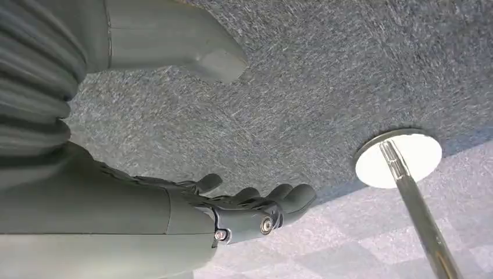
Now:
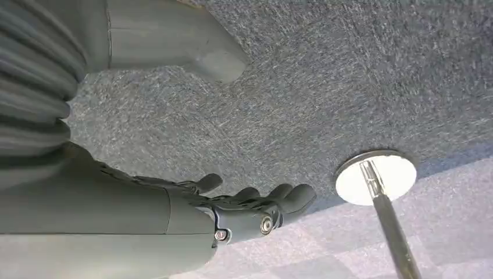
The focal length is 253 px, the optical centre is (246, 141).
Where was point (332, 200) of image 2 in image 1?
[353, 184]
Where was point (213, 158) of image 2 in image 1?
[228, 150]
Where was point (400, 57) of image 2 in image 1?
[418, 26]
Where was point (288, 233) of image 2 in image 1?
[310, 222]
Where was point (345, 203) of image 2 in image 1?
[367, 187]
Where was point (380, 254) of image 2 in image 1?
[407, 239]
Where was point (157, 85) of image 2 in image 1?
[167, 79]
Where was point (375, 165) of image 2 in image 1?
[396, 145]
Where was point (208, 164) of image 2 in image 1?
[224, 156]
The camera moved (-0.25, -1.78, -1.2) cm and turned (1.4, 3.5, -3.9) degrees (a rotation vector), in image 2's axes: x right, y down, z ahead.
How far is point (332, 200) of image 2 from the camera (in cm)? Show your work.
Same point in image 1: (353, 184)
Lens distortion: small
With the camera's turn undone = (353, 184) rotated by (-1.4, -3.5, 3.9) degrees = (332, 196)
Parallax in y = 196 - 200 = -4 px, too small to triangulate
Depth by eye ≈ 109.5 cm
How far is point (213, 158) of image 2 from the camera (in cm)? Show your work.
Same point in image 1: (228, 150)
Lens distortion: small
With the camera's turn undone = (228, 150) rotated by (-1.4, -3.5, 3.9) degrees = (212, 154)
Parallax in y = 154 - 158 = -4 px, too small to triangulate
Depth by eye ≈ 96.1 cm
